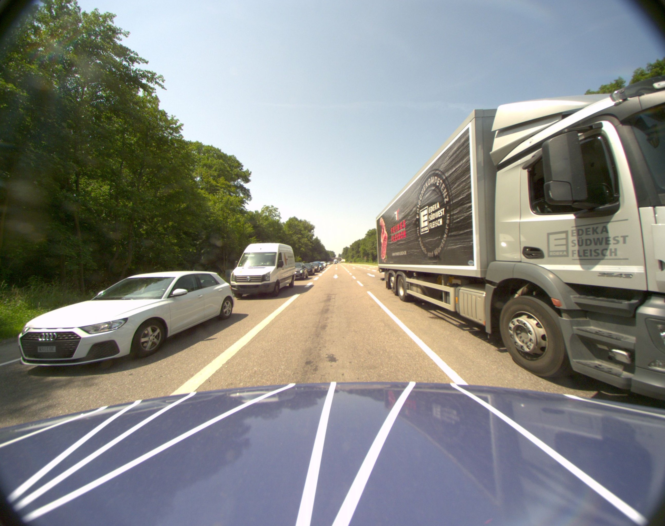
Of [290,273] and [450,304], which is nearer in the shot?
[450,304]

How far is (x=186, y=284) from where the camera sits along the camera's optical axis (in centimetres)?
531

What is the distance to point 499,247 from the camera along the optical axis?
11.1 feet

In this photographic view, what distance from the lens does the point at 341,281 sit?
18603 millimetres

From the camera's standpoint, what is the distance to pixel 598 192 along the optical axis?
360 cm

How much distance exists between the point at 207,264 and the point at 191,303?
30.2m

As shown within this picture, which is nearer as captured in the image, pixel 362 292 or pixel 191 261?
pixel 362 292

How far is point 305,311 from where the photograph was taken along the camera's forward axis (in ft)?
26.0

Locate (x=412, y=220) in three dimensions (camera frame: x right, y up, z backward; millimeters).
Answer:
(2235, 1266, -6611)

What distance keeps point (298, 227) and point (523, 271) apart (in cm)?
6860

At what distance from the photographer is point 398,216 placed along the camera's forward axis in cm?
809

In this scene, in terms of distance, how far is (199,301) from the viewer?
5.45 meters

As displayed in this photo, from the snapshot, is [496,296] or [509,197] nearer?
[509,197]

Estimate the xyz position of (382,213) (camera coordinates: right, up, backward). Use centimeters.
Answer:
(222, 234, -1056)

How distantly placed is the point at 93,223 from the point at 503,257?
22.2 metres

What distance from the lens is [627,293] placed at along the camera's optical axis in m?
2.03

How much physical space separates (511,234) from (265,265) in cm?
1065

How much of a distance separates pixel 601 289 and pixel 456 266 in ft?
6.54

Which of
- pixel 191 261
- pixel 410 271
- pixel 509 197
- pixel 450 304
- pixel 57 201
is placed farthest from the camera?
pixel 191 261

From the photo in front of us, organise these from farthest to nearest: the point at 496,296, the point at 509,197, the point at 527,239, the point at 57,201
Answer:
the point at 57,201 → the point at 496,296 → the point at 509,197 → the point at 527,239

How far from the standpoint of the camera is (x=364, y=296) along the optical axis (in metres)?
10.7

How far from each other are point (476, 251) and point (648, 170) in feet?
8.25

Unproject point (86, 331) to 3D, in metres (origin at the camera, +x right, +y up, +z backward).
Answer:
(-3.64, -0.96, -3.43)
